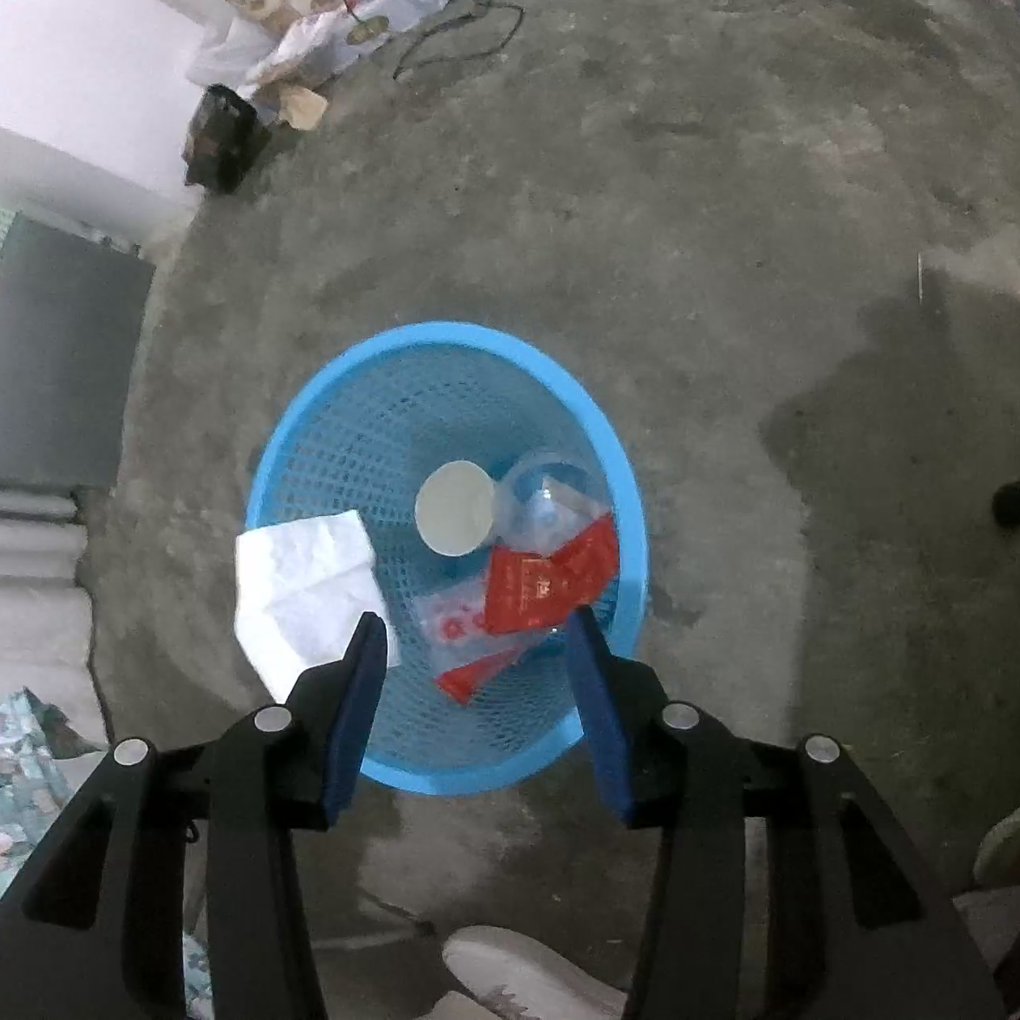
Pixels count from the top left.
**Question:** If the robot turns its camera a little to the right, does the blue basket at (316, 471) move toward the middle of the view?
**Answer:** No.

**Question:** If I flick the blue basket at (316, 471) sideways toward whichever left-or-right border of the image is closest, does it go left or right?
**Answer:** Left.

